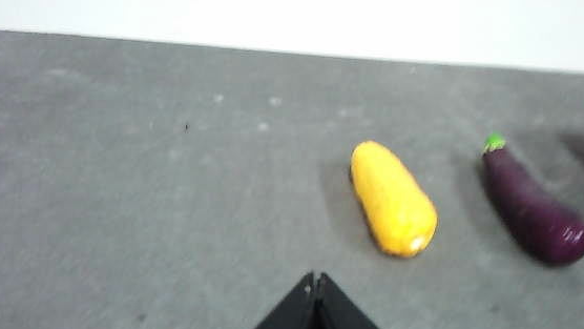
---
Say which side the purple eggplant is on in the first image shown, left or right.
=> Right
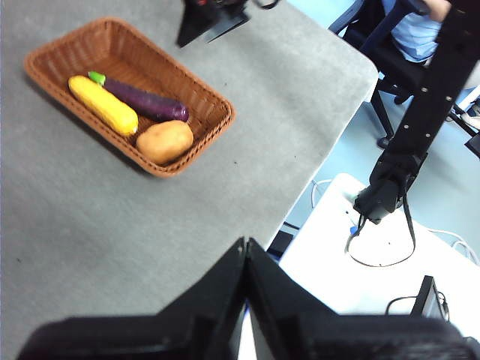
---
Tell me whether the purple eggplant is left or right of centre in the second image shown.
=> Left
